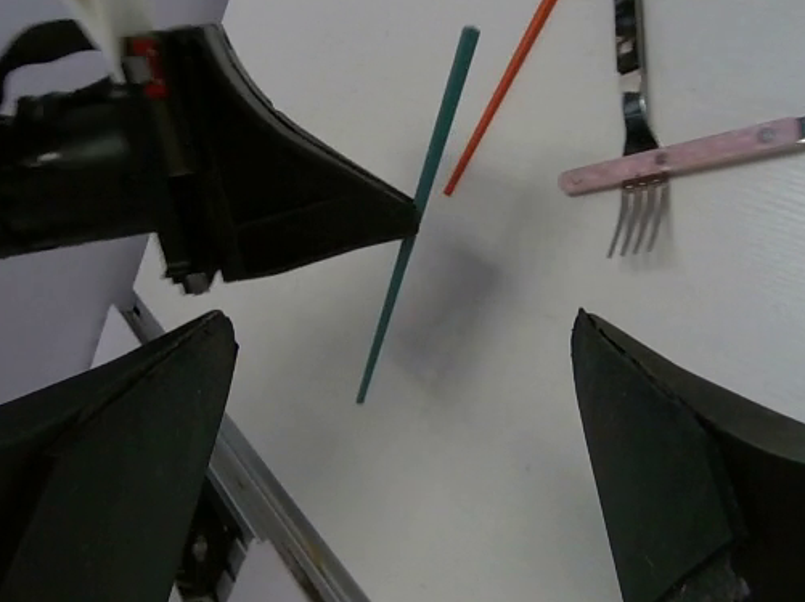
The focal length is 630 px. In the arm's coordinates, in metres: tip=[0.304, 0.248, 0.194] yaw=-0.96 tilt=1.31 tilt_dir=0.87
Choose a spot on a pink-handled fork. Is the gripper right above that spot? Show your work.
Pink-handled fork: pixel (709, 153)
Where the gripper would land: (701, 390)
Error right in the image ~ 0.022 m
Error up in the image ~ 0.102 m
Image right, in the arm's axes = (cos(yaw), sin(yaw)) = (cos(-0.96), sin(-0.96)) = (0.574, -0.819)
Image up, in the arm's axes = (-sin(yaw), cos(yaw)) = (0.819, 0.574)
Move = error right * image right + error up * image up = 0.022 * (0.574, -0.819) + 0.102 * (0.819, 0.574) = (0.096, 0.041) m
New position = tip + move = (0.304, 0.248) + (0.096, 0.041) = (0.400, 0.289) m
Length of the move = sqrt(0.096**2 + 0.041**2) = 0.104 m
Lined up (within 0.02 m)? 0.104 >= 0.02, so no
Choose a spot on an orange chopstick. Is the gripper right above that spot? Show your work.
Orange chopstick: pixel (523, 48)
Where the gripper would land: (701, 390)
Error right in the image ~ -0.074 m
Error up in the image ~ 0.206 m
Image right, in the arm's axes = (cos(yaw), sin(yaw)) = (cos(-0.96), sin(-0.96)) = (0.574, -0.819)
Image up, in the arm's axes = (-sin(yaw), cos(yaw)) = (0.819, 0.574)
Move = error right * image right + error up * image up = -0.074 * (0.574, -0.819) + 0.206 * (0.819, 0.574) = (0.126, 0.179) m
New position = tip + move = (0.304, 0.248) + (0.126, 0.179) = (0.430, 0.427) m
Length of the move = sqrt(0.126**2 + 0.179**2) = 0.219 m
Lined up (within 0.02 m)? 0.219 >= 0.02, so no
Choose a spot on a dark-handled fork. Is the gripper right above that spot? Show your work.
Dark-handled fork: pixel (630, 56)
Where the gripper would land: (701, 390)
Error right in the image ~ -0.007 m
Error up in the image ~ 0.163 m
Image right, in the arm's axes = (cos(yaw), sin(yaw)) = (cos(-0.96), sin(-0.96)) = (0.574, -0.819)
Image up, in the arm's axes = (-sin(yaw), cos(yaw)) = (0.819, 0.574)
Move = error right * image right + error up * image up = -0.007 * (0.574, -0.819) + 0.163 * (0.819, 0.574) = (0.129, 0.099) m
New position = tip + move = (0.304, 0.248) + (0.129, 0.099) = (0.433, 0.347) m
Length of the move = sqrt(0.129**2 + 0.099**2) = 0.163 m
Lined up (within 0.02 m)? 0.163 >= 0.02, so no
